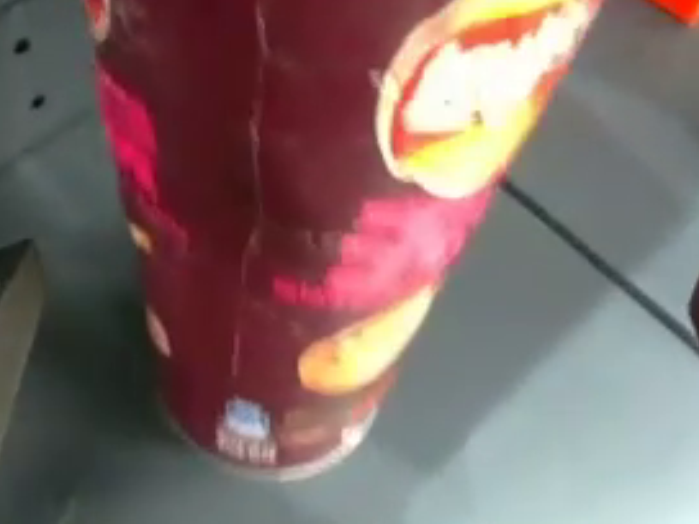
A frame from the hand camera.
Of pixel x=163, y=291 and pixel x=623, y=450, the camera is closer to pixel x=163, y=291.
The distance between the camera and pixel x=361, y=396 comes out to 17.9 cm.
Pixel x=62, y=232 appears at a camera distance of 24.2 cm.
The estimated depth of pixel x=319, y=114 from the camera is 9.8 cm.
In this image, the depth of pixel x=435, y=29 is roughly 8.7 cm.
From the viewpoint of this photo, pixel x=355, y=409 is 18.8 cm away.
